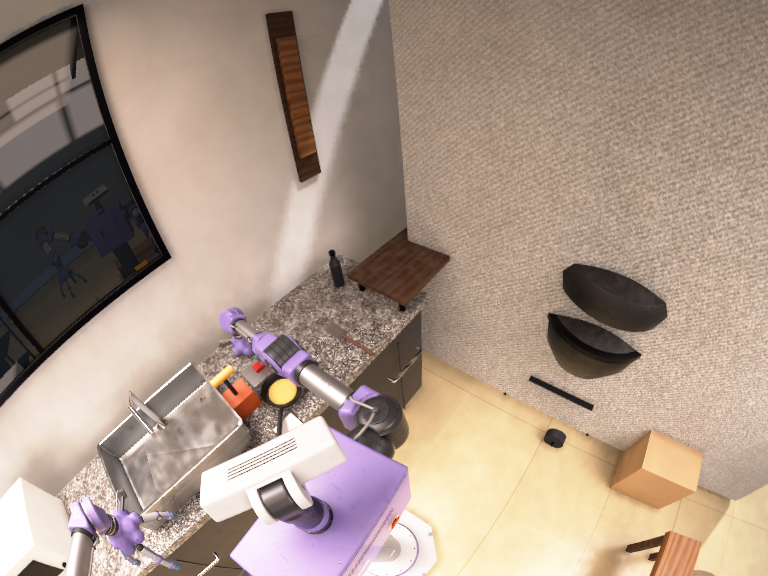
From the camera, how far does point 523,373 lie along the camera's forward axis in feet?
5.925

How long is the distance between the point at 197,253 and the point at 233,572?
177.9 centimetres

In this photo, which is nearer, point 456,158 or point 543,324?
point 456,158

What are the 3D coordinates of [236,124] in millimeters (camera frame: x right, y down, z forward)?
(-722, -800, 1356)

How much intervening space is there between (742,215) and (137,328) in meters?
2.563

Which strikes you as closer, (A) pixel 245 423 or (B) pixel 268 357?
(B) pixel 268 357

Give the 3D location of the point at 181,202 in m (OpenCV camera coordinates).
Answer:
(-0.949, -0.401, 1.300)

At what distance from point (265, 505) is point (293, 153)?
1.746 metres

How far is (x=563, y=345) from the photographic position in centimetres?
137.6

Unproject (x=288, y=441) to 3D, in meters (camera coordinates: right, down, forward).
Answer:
(-0.136, 0.219, 0.419)

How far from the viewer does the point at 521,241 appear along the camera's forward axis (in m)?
1.330

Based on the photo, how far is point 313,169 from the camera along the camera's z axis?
184.0cm

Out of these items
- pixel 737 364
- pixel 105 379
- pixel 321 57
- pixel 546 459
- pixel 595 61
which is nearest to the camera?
pixel 595 61

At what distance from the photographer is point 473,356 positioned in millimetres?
2033

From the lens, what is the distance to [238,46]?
1154 millimetres

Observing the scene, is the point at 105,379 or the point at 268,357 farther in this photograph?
the point at 105,379

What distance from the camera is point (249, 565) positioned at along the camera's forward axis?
0.396 meters

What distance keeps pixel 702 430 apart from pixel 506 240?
1569 millimetres

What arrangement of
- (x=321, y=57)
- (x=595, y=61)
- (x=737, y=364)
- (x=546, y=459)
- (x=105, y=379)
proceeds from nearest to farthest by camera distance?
(x=595, y=61), (x=737, y=364), (x=105, y=379), (x=321, y=57), (x=546, y=459)

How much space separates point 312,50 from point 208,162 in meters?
0.860

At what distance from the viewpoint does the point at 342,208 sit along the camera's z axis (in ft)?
7.211

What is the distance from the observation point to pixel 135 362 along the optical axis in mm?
1339

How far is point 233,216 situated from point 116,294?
72.3 cm
